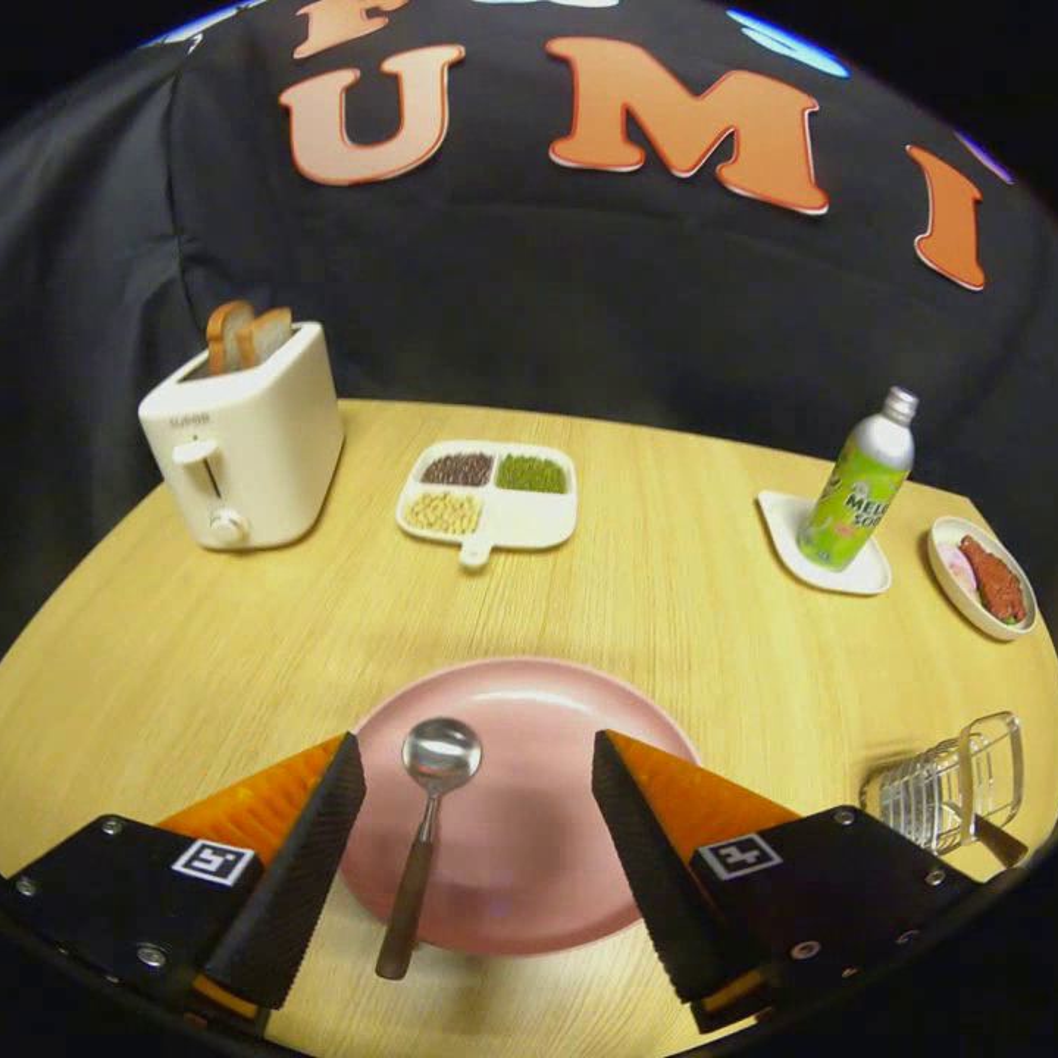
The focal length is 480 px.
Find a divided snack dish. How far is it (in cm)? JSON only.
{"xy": [469, 512], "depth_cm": 41.8}
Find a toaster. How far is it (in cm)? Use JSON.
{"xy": [240, 428], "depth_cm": 31.3}
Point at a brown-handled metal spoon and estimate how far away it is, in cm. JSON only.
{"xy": [443, 751], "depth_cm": 24.1}
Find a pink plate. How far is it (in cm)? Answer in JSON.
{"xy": [528, 886], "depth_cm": 18.5}
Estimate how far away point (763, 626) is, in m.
0.321
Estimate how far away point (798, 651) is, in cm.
29.9
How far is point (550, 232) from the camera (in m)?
0.477
